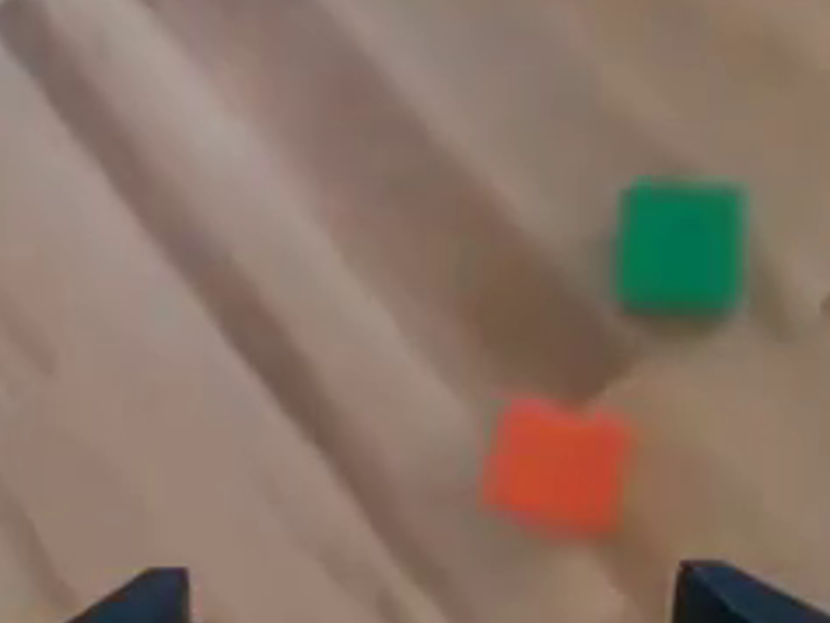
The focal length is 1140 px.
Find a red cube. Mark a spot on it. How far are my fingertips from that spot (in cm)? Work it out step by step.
Where the fingertips would meet: at (444, 609), depth ≈ 10.9 cm
Red cube: at (548, 467), depth ≈ 28.8 cm
Forward = object depth - fingertip depth = 28.8 - 10.9 = 17.9 cm
Right of the fingertips ≈ 4.4 cm
Down from the fingertips ≈ -0.5 cm
Total distance = √(forward² + right² + down²) = √(17.9² + 4.4² + (-0.5)²) = 18.4 cm
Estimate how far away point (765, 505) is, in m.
0.298
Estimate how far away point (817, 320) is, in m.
0.298
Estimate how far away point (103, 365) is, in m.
0.360
